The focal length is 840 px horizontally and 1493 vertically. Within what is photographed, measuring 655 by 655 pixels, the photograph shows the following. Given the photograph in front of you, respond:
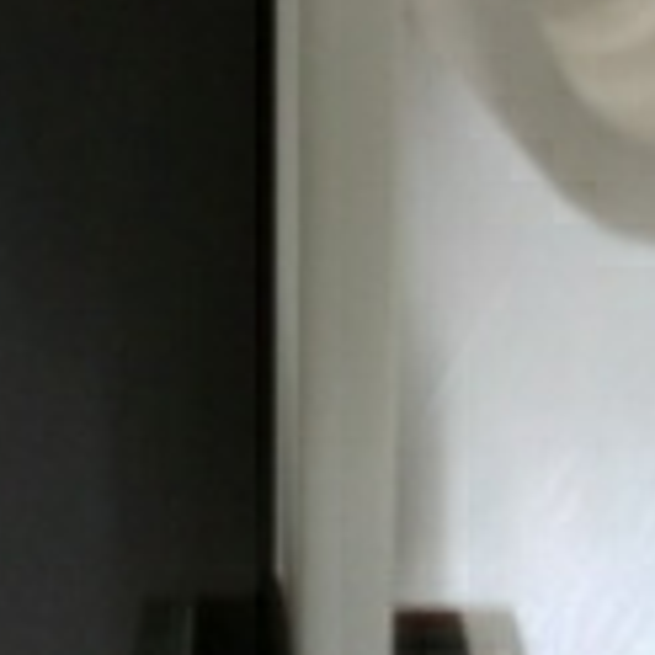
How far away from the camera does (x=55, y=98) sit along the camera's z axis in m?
0.095

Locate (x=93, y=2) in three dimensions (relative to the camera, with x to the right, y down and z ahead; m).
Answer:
(-0.027, -0.021, 0.094)

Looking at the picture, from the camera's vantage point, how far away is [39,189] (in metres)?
0.097

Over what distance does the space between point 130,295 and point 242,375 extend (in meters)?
0.015

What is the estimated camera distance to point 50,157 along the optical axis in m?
0.096

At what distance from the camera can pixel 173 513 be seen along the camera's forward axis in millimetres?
105

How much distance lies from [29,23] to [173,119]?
1.8 centimetres

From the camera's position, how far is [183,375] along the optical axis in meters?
0.102

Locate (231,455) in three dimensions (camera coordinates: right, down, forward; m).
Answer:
(-0.012, 0.009, 0.104)

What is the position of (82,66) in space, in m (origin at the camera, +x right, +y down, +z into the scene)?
(-0.028, -0.017, 0.095)

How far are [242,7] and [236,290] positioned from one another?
0.063ft

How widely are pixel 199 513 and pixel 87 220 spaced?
25mm

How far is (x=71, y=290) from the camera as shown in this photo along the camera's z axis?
0.325 ft

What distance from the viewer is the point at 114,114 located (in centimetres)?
9.6

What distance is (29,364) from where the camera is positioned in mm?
100

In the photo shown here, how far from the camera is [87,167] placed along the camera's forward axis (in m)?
0.097
